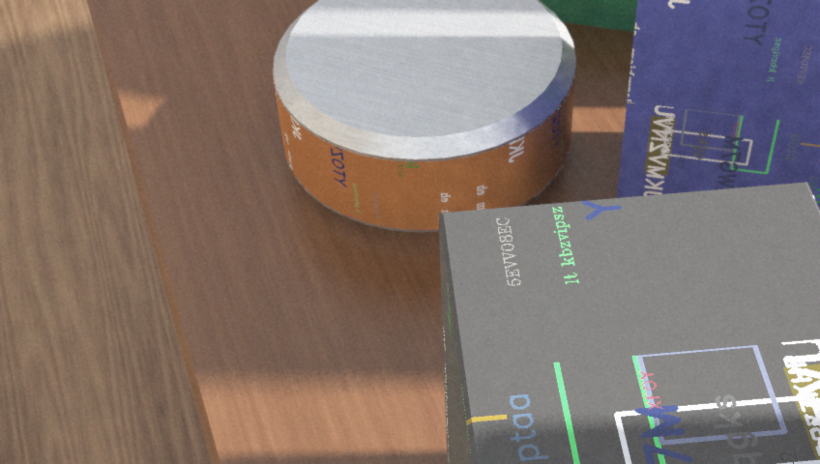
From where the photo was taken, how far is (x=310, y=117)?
1.092 feet

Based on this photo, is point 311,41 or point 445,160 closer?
point 445,160

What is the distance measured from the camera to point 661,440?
0.635 ft

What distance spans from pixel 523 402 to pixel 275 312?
14.0 centimetres

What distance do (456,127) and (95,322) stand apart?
0.928 metres

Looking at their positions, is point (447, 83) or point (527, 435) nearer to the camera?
point (527, 435)

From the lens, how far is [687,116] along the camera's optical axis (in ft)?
0.970

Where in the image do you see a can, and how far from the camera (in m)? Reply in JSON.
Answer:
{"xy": [424, 105], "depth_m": 0.331}

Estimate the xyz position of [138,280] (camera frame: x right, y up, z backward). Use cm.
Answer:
(-26.6, -4.8, -122.7)

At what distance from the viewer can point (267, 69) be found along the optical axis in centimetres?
40.1

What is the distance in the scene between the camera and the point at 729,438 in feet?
0.634

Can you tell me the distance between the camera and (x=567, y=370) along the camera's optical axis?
8.02 inches

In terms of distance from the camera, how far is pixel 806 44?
27.4 centimetres

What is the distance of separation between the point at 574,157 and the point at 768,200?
13.9cm

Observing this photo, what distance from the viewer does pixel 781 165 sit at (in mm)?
299

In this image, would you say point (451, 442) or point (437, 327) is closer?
point (451, 442)

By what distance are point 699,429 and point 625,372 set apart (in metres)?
0.015

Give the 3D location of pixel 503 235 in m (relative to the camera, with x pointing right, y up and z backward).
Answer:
(0.017, -0.001, -0.226)
